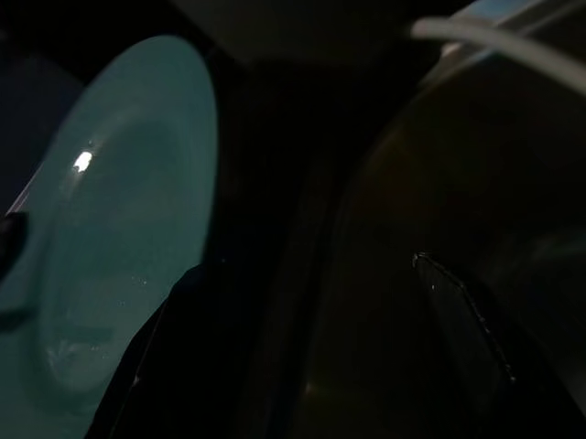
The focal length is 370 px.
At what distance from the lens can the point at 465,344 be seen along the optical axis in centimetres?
7.5

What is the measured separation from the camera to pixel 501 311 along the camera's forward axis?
87 millimetres

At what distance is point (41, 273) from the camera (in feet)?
0.692

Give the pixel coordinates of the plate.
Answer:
[129,238]

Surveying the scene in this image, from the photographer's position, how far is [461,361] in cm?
7.3

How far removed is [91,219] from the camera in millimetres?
188

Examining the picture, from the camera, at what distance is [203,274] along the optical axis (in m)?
0.094

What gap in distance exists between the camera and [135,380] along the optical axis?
0.220ft

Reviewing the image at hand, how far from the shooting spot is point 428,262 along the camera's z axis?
116 mm
